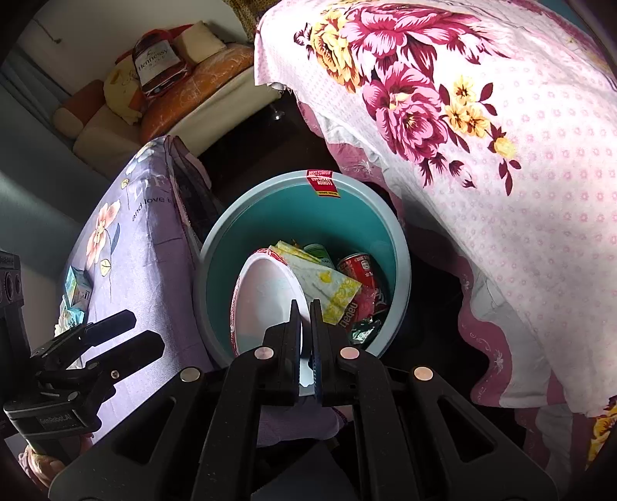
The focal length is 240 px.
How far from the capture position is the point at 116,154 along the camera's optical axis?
71.6cm

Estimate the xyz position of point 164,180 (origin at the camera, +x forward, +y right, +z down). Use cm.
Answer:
(34.0, -23.7, -11.5)

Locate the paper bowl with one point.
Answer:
(266, 297)

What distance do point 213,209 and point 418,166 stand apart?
59.5 cm

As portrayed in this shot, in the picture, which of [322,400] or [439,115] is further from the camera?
[439,115]

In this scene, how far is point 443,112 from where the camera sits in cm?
15.5

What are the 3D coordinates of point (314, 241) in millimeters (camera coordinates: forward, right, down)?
(360, 14, -11)

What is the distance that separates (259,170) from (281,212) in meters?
0.765

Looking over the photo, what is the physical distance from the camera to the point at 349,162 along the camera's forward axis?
1.623ft

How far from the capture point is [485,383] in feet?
0.911

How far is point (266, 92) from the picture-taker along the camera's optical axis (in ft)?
2.890

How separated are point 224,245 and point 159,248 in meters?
0.083

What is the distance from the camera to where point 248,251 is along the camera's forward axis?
31.2 centimetres

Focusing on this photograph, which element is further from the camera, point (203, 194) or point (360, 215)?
point (203, 194)

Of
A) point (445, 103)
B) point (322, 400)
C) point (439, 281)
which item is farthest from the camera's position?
point (439, 281)

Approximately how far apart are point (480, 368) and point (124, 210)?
29.85 inches

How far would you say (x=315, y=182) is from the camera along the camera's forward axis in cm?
25.7

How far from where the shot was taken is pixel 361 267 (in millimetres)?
336
